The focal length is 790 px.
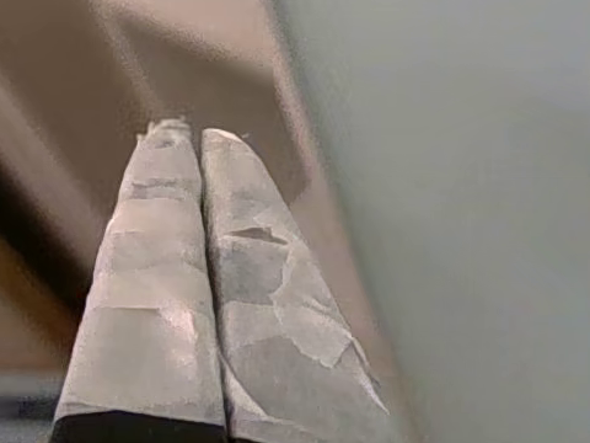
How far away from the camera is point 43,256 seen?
100.6cm

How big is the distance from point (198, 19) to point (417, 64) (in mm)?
307

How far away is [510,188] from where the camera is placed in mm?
358

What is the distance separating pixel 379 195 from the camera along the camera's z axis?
0.434 meters

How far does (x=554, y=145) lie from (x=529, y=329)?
0.150m

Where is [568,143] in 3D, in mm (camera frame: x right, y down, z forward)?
(96, -29, 314)

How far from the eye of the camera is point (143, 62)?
706 mm

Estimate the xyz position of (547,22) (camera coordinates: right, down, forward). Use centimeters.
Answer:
(7.9, -6.4, 27.5)

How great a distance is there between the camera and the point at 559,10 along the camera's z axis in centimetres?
26.8

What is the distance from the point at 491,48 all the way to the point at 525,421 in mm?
319

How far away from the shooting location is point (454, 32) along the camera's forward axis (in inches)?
11.99

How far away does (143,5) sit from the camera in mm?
624

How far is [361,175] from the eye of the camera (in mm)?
430

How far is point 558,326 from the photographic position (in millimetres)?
423

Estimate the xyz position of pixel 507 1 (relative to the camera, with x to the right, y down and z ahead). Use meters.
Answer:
(0.067, -0.072, 0.278)

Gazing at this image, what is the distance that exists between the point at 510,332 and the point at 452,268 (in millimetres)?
51
